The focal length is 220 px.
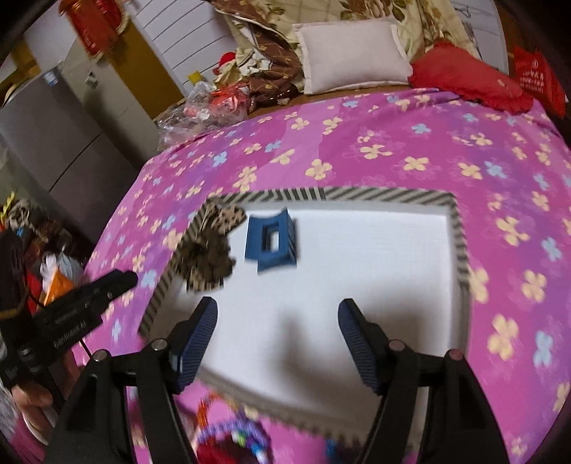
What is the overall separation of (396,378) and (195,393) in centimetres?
22.2

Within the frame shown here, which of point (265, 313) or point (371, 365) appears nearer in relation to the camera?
point (371, 365)

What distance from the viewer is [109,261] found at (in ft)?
1.512

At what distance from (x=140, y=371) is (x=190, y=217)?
332mm

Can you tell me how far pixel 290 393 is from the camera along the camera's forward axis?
15.9 centimetres

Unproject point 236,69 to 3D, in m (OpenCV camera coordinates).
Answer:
(-0.164, -0.736, 0.695)

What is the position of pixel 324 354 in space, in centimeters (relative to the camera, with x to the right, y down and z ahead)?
(4.2, 9.6, 16.9)

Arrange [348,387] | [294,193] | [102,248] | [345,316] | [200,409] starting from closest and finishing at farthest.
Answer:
[345,316], [348,387], [200,409], [294,193], [102,248]

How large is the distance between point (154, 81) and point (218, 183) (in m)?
1.087

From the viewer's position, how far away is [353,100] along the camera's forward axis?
1.363ft

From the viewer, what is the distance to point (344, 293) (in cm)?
19.4

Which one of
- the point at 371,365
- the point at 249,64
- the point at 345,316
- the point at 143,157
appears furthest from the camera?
the point at 143,157

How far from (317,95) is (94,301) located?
81.0 centimetres

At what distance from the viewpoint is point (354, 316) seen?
0.093 meters

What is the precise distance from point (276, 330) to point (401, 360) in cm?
15.1

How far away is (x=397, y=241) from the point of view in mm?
198

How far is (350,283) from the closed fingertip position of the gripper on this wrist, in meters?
0.097

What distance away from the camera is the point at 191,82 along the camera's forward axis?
86.7cm

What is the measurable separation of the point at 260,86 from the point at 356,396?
0.878m

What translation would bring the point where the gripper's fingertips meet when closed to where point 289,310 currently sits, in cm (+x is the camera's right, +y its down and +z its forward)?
(1.3, 2.8, 7.7)

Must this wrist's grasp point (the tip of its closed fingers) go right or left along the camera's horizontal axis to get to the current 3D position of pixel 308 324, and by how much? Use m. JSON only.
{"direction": "right", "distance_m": 0.030}

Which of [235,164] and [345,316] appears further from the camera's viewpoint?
[235,164]

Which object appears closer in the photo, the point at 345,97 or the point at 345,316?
the point at 345,316

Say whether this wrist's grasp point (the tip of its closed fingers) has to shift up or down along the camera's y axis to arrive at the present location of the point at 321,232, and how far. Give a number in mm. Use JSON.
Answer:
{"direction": "up", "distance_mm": 49}

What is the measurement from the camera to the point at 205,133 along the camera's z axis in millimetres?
689

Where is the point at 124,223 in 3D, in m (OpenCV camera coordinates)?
(-0.459, -0.063, 0.547)

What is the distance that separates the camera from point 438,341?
13.1 centimetres
